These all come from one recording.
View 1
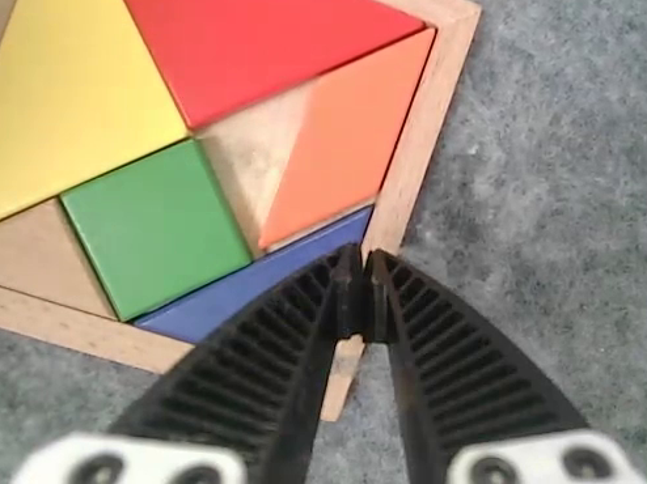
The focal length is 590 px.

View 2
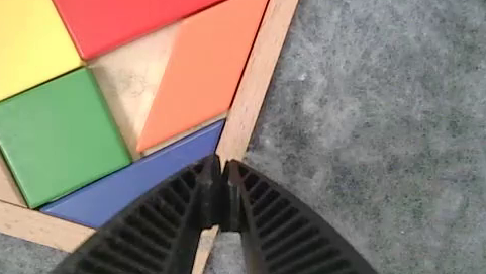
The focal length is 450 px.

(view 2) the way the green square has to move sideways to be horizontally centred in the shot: right.
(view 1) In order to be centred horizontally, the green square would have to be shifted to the right.
